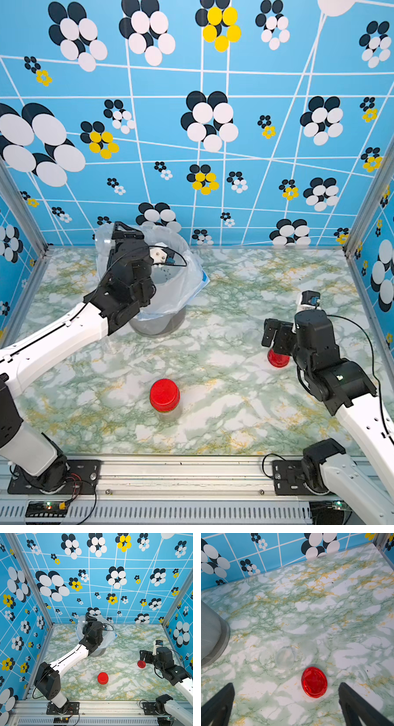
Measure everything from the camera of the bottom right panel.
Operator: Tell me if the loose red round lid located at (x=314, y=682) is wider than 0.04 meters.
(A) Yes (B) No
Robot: A
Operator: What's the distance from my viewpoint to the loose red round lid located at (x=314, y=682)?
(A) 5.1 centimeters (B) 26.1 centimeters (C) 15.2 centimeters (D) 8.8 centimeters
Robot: B
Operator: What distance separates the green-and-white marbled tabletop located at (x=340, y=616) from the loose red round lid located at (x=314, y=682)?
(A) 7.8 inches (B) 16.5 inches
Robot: A
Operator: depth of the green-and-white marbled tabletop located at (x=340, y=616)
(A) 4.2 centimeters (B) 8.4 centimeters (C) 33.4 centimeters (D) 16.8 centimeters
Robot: C
